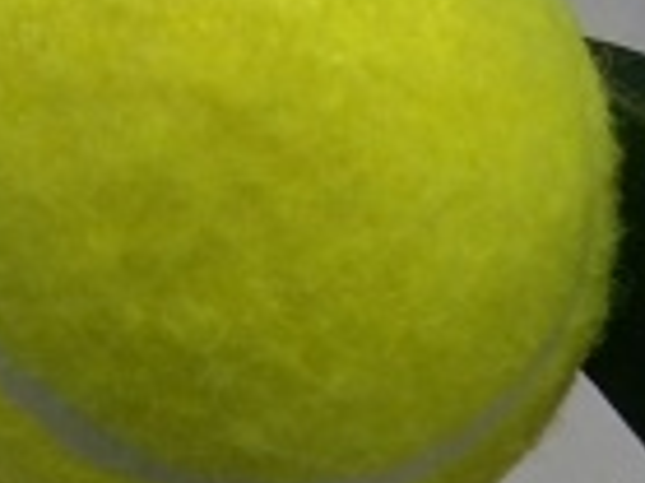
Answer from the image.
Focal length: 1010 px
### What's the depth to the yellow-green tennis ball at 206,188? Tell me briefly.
The range from the camera to the yellow-green tennis ball at 206,188 is 5.6 cm.

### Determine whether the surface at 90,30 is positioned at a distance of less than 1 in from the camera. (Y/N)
N

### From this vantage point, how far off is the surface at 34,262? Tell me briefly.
The surface at 34,262 sits 5.6 cm from the camera.

